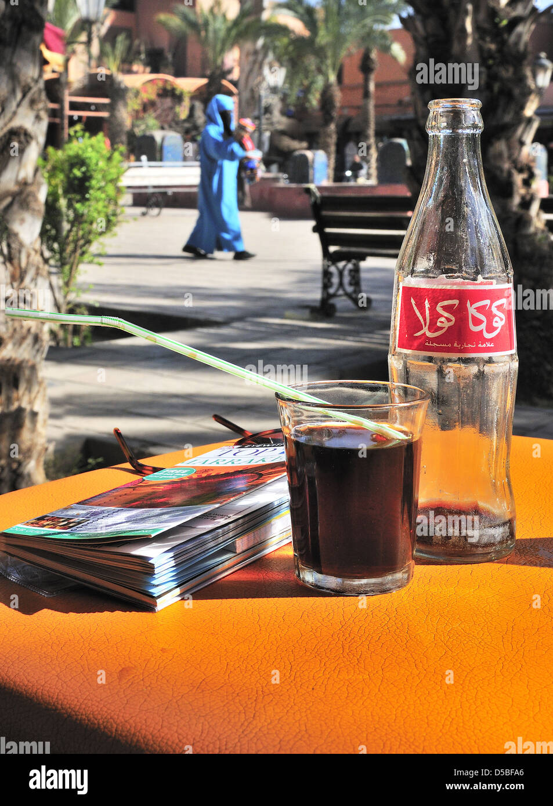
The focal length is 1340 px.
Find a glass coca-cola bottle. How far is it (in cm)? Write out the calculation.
Pixel: (459, 347)
Edges: (450, 98), (466, 559)
Size in the image = sqrt((466 - 450)^2 + (559 - 98)^2) = 461 px
True size: about 24.9 cm
Distance = focal length * true size / size in the image = 1340 * 24.9 / 461 = 72.4 cm
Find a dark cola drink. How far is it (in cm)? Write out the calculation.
Pixel: (351, 504)
Edges: (340, 425), (362, 591)
Size in the image = sqrt((362 - 340)^2 + (591 - 425)^2) = 167 px
True size: about 8.2 cm
Distance = focal length * true size / size in the image = 1340 * 8.2 / 167 = 65.8 cm
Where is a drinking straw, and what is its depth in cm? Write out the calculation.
Pixel: (202, 359)
Edges: (8, 308), (409, 437)
Size in the image = sqrt((409 - 8)^2 + (437 - 308)^2) = 421 px
True size: about 19.6 cm
Distance = focal length * true size / size in the image = 1340 * 19.6 / 421 = 62.4 cm
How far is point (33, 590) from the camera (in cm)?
67.5
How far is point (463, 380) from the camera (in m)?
0.726
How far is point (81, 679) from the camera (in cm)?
59.9
